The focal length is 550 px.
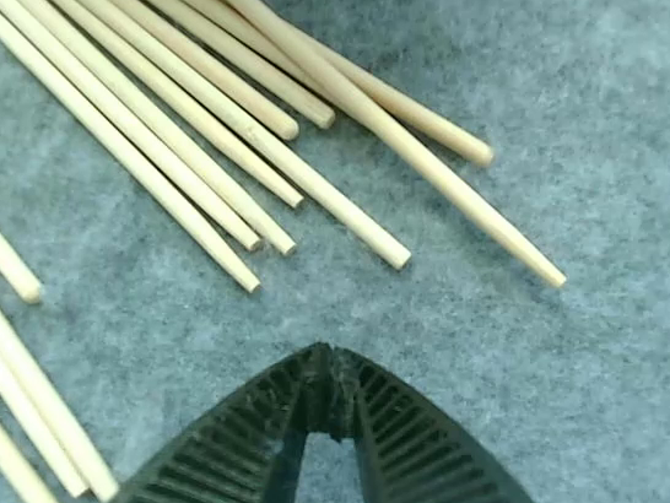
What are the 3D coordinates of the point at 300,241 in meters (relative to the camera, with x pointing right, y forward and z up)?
(-0.009, 0.146, 0.003)

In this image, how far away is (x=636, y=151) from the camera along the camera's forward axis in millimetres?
139

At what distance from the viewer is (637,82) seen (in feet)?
0.47

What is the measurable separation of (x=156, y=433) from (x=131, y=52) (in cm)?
10.3

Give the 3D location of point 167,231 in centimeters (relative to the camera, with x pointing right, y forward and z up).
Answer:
(-4.5, 15.1, 0.5)

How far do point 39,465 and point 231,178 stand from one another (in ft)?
0.29

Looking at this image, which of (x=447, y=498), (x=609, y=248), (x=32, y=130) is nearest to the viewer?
(x=447, y=498)

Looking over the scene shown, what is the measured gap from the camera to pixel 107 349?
14.8 cm

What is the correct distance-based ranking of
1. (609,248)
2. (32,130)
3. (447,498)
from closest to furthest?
(447,498) < (609,248) < (32,130)

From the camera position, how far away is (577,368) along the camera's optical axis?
13.2 cm

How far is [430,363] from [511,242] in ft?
0.12

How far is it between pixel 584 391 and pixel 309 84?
4.14 inches

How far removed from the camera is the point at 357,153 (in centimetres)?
14.8

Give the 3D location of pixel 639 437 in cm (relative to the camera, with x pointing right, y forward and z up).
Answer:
(7.2, 12.7, -4.4)

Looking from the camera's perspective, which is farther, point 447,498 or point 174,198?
point 174,198

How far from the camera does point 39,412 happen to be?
0.472ft

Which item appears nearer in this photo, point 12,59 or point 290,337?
point 290,337

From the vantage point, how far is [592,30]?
0.14m

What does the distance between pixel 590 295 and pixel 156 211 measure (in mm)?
115

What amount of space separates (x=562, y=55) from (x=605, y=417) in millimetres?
94

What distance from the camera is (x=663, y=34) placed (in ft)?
0.47

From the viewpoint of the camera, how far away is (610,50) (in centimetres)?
14.4

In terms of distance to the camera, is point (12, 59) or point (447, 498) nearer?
point (447, 498)
